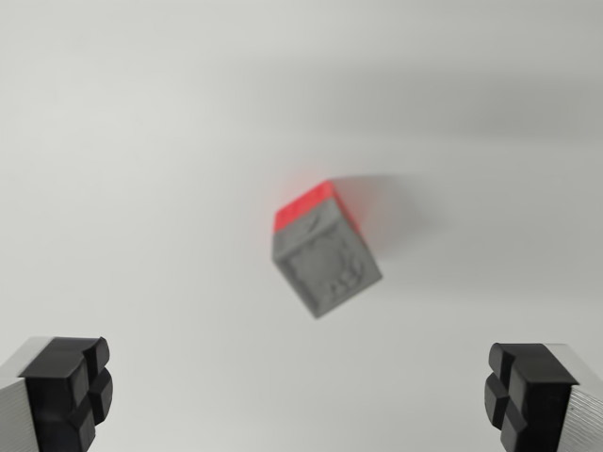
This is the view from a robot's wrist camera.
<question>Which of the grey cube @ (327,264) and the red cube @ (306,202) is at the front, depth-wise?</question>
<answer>The grey cube</answer>
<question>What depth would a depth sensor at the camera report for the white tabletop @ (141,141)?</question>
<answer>38.3 cm</answer>
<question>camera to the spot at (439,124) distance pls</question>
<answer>38.9 cm</answer>
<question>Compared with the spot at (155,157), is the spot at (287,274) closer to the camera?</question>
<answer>Yes</answer>
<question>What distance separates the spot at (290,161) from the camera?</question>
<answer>39.2 cm</answer>
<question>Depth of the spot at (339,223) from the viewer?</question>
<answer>30.6 cm</answer>
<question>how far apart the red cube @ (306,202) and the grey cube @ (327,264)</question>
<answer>7.8 cm</answer>
